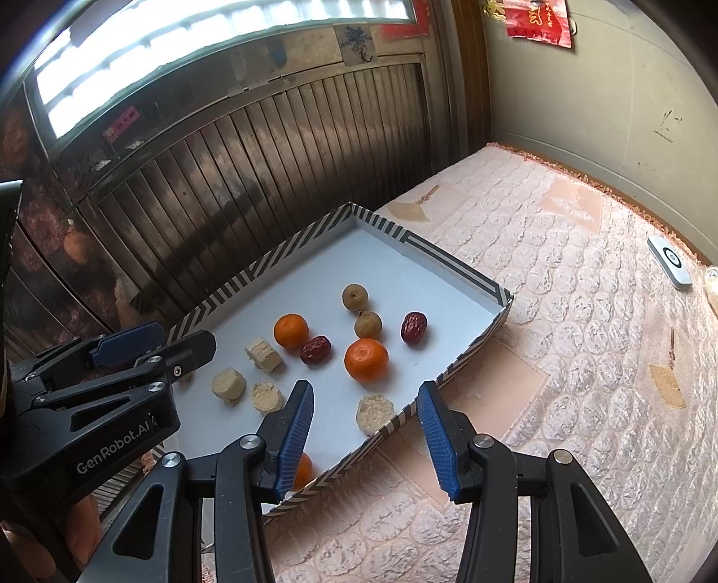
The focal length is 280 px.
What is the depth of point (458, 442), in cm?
7.5
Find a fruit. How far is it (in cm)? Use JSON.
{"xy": [367, 357], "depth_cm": 20.2}
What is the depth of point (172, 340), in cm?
26.3
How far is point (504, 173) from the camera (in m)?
0.379
